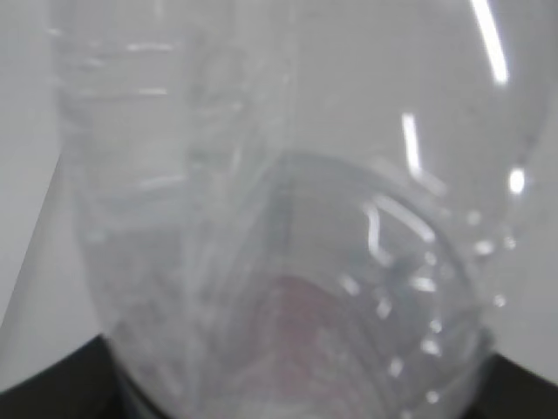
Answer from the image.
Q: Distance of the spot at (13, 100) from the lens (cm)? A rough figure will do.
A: About 33 centimetres from the camera.
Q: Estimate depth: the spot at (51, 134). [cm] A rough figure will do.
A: That's 38 centimetres.
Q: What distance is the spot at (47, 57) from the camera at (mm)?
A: It's roughly 360 millimetres from the lens.
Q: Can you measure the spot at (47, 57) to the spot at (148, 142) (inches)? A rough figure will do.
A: approx 5 inches
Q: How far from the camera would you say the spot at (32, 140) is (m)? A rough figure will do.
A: Approximately 0.36 metres.
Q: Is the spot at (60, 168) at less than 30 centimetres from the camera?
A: Nope.
